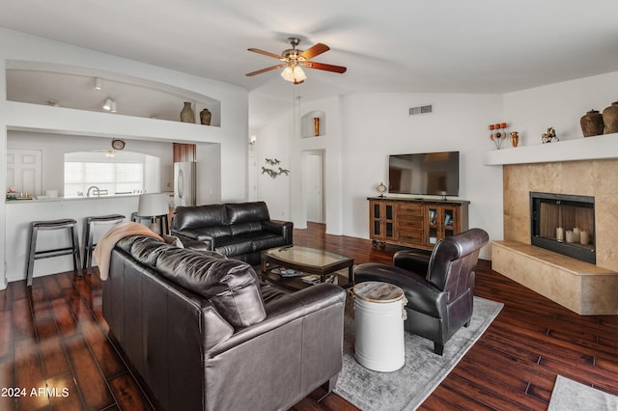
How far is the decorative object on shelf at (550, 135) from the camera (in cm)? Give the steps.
Endpoints: (541, 138), (559, 138)
Physical span ≈ 23.5 cm
Span in pixels = 559 − 541 = 18 px
Focal length ≈ 310 px
Distance from the camera = focal length × physical span ÷ span in pixels = 310 × 23.5 ÷ 18 = 404.7 cm
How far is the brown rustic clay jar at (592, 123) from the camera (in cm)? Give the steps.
Endpoints: (592, 109), (592, 136)
Physical span ≈ 29.3 cm
Span in pixels = 136 − 109 = 27 px
Distance from the camera = focal length × physical span ÷ span in pixels = 310 × 29.3 ÷ 27 = 336.4 cm
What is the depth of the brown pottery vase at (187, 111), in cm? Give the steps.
Endpoints: (188, 101), (188, 123)
Physical span ≈ 38.7 cm
Span in pixels = 123 − 101 = 22 px
Distance from the camera = focal length × physical span ÷ span in pixels = 310 × 38.7 ÷ 22 = 545.3 cm
